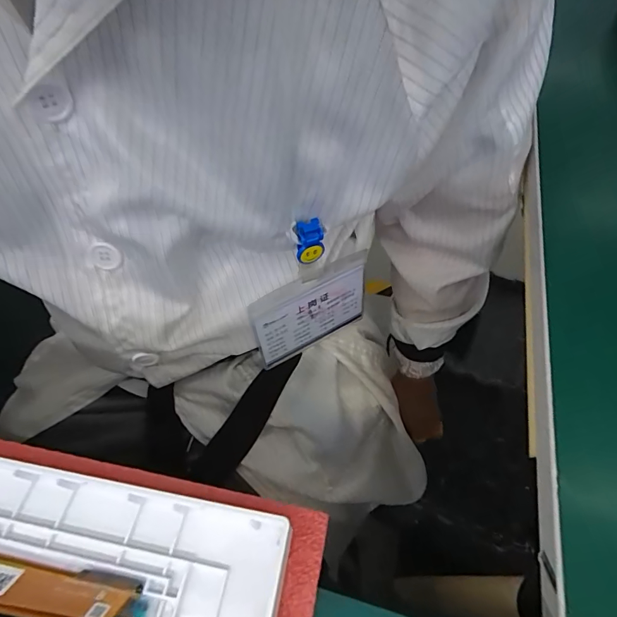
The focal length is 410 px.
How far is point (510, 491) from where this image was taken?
58.7 centimetres

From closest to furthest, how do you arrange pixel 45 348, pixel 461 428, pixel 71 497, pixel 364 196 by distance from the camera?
pixel 71 497, pixel 364 196, pixel 45 348, pixel 461 428

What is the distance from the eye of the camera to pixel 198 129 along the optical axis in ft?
0.674

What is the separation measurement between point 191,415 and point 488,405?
0.494 m

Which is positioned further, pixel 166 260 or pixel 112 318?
pixel 112 318

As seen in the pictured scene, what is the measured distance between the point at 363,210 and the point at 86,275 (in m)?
0.184

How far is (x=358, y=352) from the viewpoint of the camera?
38.6 cm

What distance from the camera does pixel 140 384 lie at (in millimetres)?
381

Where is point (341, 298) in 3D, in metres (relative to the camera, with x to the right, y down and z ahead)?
(0.026, -0.008, 0.323)

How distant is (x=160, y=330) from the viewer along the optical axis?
28.4 centimetres

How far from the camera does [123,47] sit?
18.3 centimetres

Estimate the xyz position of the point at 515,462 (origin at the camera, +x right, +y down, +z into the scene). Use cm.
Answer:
(31.2, 23.2, 61.2)

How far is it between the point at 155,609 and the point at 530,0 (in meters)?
0.306

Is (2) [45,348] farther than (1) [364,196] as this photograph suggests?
Yes

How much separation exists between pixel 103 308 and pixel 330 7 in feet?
0.728

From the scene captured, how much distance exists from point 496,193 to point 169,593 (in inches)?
12.06

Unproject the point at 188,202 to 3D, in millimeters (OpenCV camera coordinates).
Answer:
(-65, -57, 219)

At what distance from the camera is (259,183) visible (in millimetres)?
225

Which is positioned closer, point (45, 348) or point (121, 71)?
point (121, 71)

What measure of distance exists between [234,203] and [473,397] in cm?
56.0

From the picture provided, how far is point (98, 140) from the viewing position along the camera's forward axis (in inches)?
7.90

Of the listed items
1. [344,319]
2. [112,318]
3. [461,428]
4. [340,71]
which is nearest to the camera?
[340,71]

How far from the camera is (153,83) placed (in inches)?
7.57
